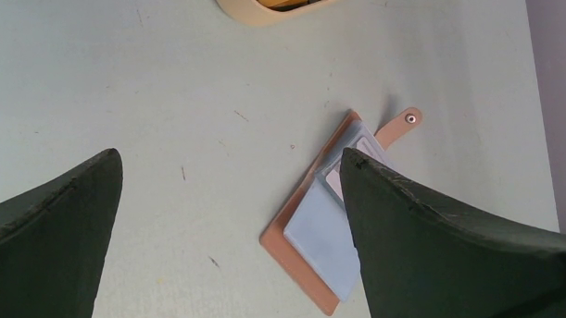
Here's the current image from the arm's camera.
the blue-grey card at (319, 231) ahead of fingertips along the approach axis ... 5 centimeters
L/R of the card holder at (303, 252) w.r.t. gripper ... right
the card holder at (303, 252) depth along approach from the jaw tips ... 3 centimeters
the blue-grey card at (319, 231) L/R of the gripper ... right
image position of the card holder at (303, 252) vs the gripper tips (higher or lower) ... lower
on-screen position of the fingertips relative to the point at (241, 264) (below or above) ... above
